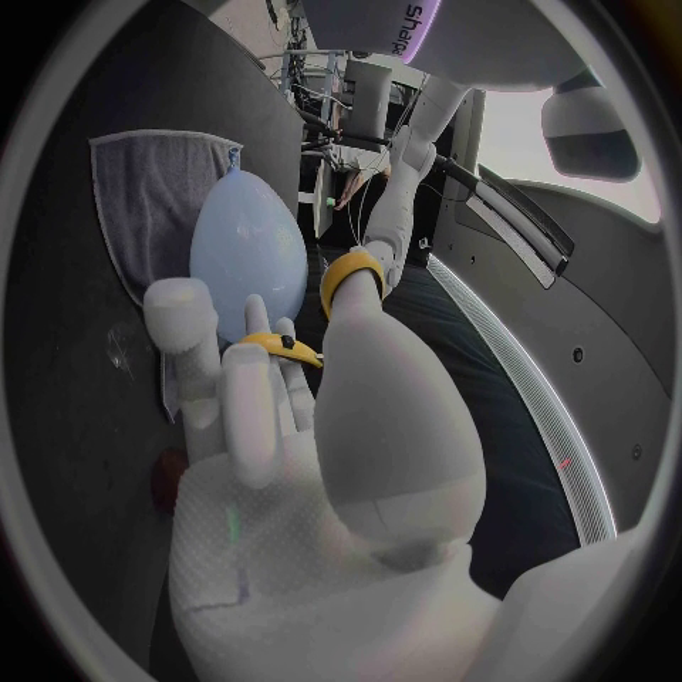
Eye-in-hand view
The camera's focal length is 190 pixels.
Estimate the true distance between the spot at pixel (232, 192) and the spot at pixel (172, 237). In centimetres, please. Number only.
9.8
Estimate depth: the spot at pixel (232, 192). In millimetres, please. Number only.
173
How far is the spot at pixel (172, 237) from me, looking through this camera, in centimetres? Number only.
18.0
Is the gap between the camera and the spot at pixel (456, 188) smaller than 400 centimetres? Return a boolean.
true
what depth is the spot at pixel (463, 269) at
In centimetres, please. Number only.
194.6
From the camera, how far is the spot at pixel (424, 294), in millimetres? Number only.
2063
